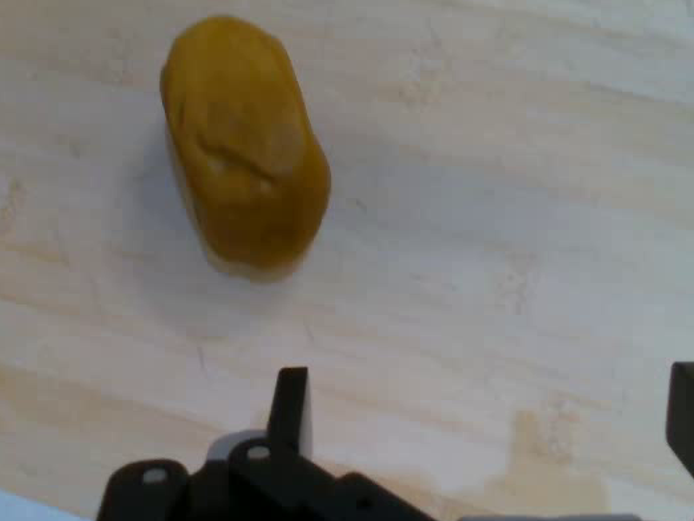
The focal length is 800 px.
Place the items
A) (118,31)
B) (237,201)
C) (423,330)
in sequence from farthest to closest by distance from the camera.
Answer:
(118,31), (423,330), (237,201)

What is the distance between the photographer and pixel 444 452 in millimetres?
294

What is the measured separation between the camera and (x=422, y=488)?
29.2 cm

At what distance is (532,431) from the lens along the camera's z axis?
294mm

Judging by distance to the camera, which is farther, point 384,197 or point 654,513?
point 384,197

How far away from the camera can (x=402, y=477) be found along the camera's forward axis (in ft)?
0.962

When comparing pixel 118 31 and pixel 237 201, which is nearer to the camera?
pixel 237 201

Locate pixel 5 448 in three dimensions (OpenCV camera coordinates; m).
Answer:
(-0.128, 0.071, 0.305)

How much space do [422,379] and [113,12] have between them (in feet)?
0.658

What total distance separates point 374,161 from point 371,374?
0.276 ft

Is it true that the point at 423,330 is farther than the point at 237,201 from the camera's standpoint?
Yes

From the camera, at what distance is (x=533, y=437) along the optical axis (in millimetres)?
293

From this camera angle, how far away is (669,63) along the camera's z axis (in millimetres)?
320

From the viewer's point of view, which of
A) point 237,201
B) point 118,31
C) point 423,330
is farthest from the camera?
point 118,31

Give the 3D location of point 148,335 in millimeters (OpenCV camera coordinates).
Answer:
(-77, 29, 311)

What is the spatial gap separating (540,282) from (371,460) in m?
0.092

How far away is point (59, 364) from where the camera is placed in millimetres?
311

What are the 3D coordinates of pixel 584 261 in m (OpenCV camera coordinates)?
(0.089, 0.000, 0.305)

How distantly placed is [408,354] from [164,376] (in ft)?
0.306

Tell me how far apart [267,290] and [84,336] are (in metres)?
0.073

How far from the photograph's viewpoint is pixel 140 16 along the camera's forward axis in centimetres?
34.0

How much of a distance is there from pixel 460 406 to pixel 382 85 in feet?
0.430

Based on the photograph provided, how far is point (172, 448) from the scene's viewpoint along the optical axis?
0.300m
